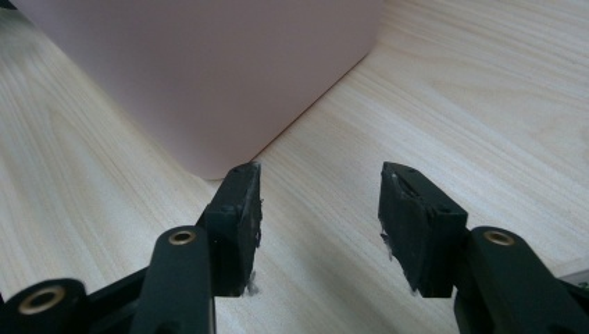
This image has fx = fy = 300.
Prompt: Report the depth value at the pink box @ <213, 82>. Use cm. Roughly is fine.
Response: I'd estimate 12cm.

